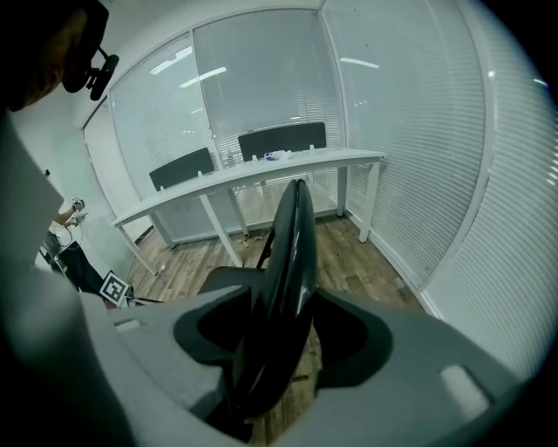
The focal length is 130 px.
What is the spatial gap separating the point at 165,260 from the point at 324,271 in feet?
6.127

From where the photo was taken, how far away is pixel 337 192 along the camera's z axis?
137.2cm

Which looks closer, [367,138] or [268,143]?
[367,138]

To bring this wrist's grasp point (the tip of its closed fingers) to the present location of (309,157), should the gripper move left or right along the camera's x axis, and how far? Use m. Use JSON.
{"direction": "right", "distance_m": 0.183}

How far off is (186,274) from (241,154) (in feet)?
4.271

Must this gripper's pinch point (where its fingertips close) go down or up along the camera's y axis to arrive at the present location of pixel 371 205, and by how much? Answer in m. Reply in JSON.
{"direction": "up", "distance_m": 0.194}

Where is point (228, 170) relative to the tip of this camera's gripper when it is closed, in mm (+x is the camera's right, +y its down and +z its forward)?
(-380, -462, 820)

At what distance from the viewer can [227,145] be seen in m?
1.059

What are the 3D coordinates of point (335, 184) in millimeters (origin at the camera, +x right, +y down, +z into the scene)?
(624, -443, 1372)

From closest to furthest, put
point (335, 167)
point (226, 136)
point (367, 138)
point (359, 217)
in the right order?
point (335, 167), point (367, 138), point (226, 136), point (359, 217)

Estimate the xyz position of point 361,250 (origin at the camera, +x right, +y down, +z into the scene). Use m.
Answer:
(0.698, 0.222, 1.003)

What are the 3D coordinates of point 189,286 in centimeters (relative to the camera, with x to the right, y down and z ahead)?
(-81.9, 57.1, 99.2)

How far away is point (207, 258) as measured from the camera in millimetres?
1276

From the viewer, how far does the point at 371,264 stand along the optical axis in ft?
2.844

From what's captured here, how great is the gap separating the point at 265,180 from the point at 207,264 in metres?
1.058

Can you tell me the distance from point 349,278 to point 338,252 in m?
0.254

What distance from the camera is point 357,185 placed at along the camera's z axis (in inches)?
45.95

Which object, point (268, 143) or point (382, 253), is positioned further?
point (268, 143)

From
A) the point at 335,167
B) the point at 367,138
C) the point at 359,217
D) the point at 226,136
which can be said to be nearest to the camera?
the point at 335,167

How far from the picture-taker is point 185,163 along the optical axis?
3.495ft

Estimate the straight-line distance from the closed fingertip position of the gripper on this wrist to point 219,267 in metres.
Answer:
0.591

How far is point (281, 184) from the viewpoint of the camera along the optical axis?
52.79 inches

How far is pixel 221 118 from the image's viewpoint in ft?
3.038

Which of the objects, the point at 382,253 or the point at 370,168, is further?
the point at 382,253

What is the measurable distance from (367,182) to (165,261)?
2.414m

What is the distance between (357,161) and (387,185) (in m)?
0.327

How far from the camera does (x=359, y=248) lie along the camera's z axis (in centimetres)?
101.9
